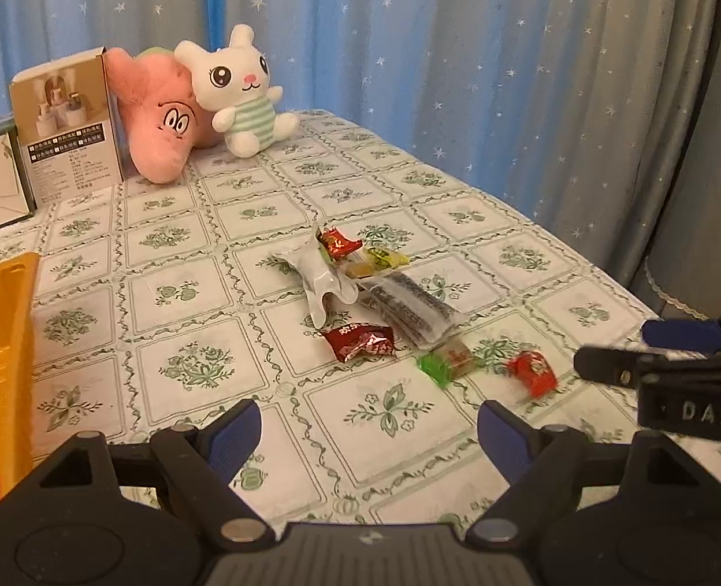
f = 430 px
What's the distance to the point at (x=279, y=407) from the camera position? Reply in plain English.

25.9 cm or so.

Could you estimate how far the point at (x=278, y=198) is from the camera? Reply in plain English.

Around 46.6 cm.

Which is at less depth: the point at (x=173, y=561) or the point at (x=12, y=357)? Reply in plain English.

The point at (x=173, y=561) is closer.

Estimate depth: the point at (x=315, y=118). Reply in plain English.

Roughly 71.9 cm.

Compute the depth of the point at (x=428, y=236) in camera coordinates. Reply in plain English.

42.3 cm, roughly.

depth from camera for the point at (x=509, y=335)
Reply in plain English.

About 31.6 cm.

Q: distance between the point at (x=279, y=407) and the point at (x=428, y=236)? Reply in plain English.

~23.9 cm

